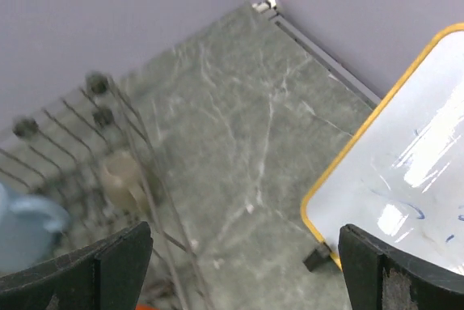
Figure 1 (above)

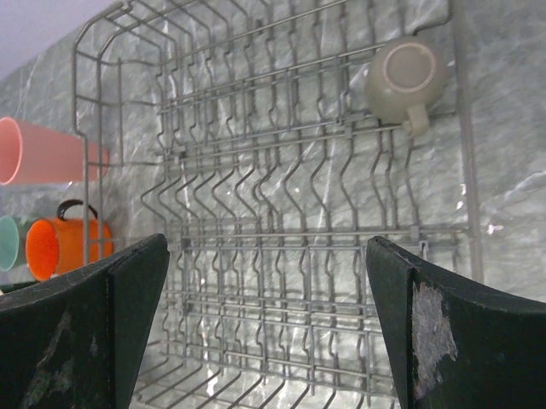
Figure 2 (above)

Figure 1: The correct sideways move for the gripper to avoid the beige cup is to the right.
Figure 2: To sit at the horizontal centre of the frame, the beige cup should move left.
